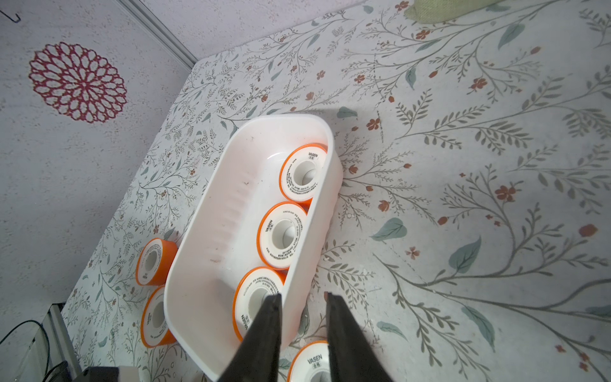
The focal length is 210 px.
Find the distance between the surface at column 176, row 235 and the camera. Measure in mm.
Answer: 388
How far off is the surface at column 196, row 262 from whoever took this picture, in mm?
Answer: 274
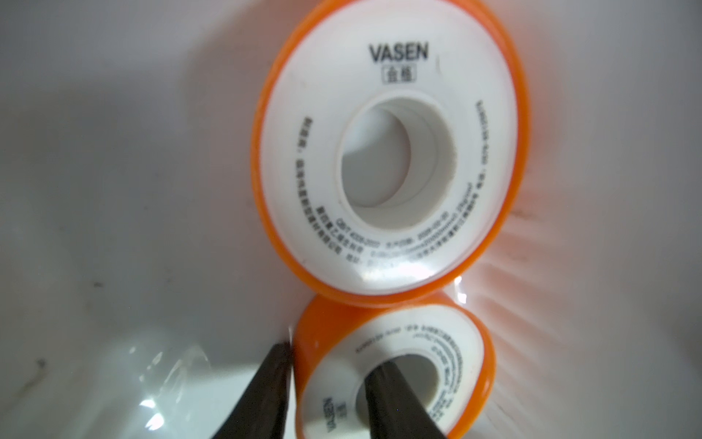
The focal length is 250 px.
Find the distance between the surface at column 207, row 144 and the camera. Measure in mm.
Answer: 65
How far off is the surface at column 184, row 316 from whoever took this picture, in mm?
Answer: 76
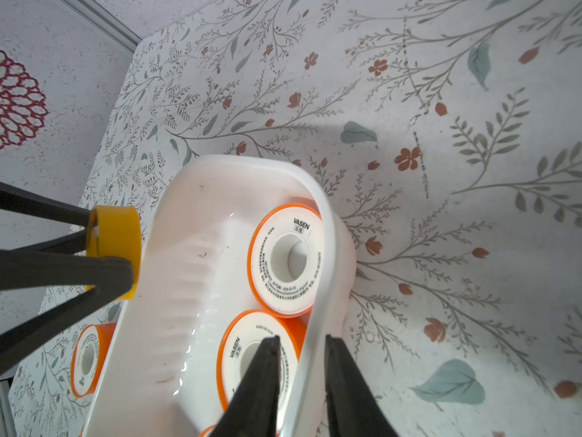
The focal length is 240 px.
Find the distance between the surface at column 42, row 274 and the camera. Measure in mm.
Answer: 105
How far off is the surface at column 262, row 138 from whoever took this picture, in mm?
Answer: 253
